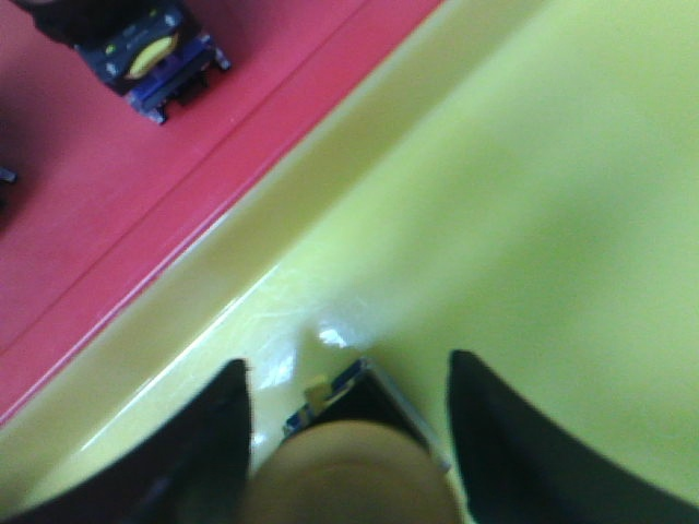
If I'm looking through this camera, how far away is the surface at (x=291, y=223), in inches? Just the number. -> 6.3
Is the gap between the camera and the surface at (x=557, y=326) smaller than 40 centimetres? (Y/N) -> Y
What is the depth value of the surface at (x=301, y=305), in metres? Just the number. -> 0.165
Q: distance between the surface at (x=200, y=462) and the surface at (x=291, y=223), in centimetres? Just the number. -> 8.8
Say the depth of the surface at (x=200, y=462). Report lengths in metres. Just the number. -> 0.082
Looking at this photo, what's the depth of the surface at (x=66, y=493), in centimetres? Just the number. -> 6.9
